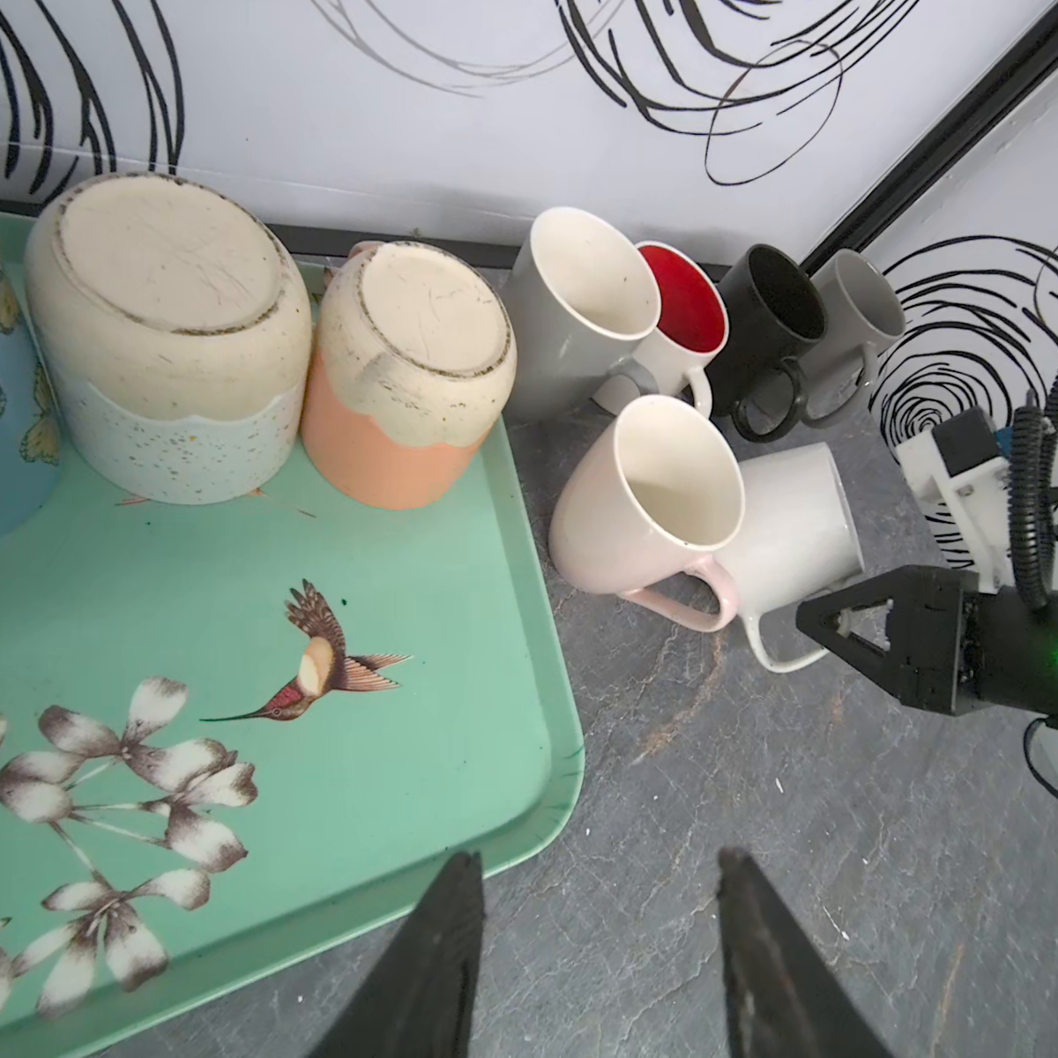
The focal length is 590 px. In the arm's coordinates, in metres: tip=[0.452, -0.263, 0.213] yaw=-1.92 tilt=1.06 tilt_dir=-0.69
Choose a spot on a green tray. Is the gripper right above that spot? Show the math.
Green tray: at (402, 807)
Where the gripper would land: (361, 877)
Gap right in the picture ~ 0.013 m
Gap up in the picture ~ 0.026 m
Picture right, in the arm's axes = (cos(yaw), sin(yaw)) = (cos(-1.92), sin(-1.92)) = (-0.342, -0.940)
Picture up, in the arm's axes = (-sin(yaw), cos(yaw)) = (0.940, -0.342)
Move = gap right * picture right + gap up * picture up = 0.013 * (-0.342, -0.940) + 0.026 * (0.940, -0.342) = (0.020, -0.021) m
Goal = tip + move = (0.452, -0.263) + (0.020, -0.021) = (0.472, -0.284) m
Distance to move = sqrt(0.020**2 + (-0.021)**2) = 0.029 m
Lined up (within 0.02 m)? 0.029 >= 0.02, so no
